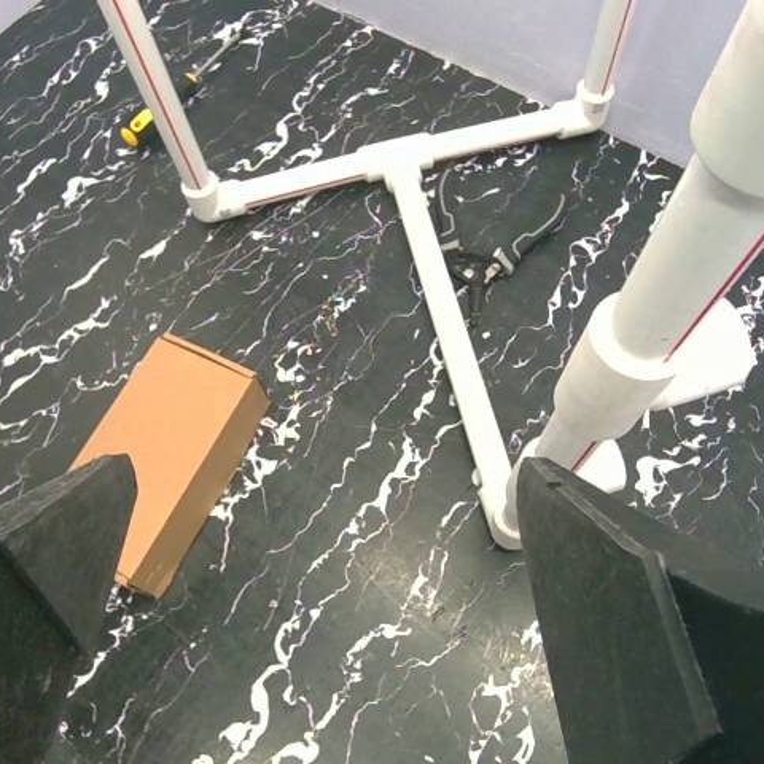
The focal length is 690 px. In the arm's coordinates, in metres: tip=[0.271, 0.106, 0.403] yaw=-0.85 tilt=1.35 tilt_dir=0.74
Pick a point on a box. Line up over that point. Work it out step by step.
Box: at (188, 409)
Where the gripper would land: (390, 661)
Error right in the image ≈ -0.146 m
Error up in the image ≈ 0.179 m
Image right, in the arm's axes = (cos(yaw), sin(yaw)) = (cos(-0.85), sin(-0.85)) = (0.660, -0.751)
Image up, in the arm's axes = (-sin(yaw), cos(yaw)) = (0.751, 0.660)
Move = error right × image right + error up × image up = -0.146 × (0.660, -0.751) + 0.179 × (0.751, 0.660) = (0.038, 0.228) m
Goal = tip + move = (0.271, 0.106) + (0.038, 0.228) = (0.309, 0.334) m
Distance to move = √(0.038² + 0.228²) = 0.231 m
Already lined up (within 0.02 m)? 0.231 ≥ 0.02, so no
